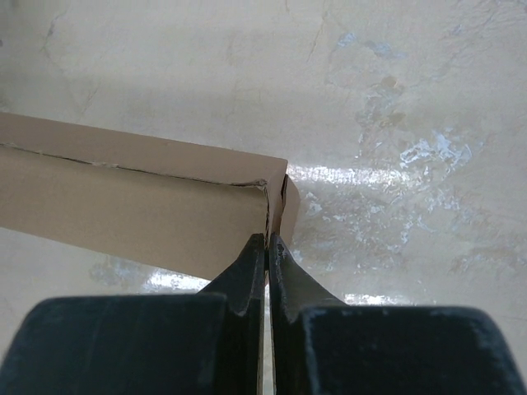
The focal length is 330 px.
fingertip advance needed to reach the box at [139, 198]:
2.2 centimeters
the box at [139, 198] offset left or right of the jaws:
left 6.4 centimeters
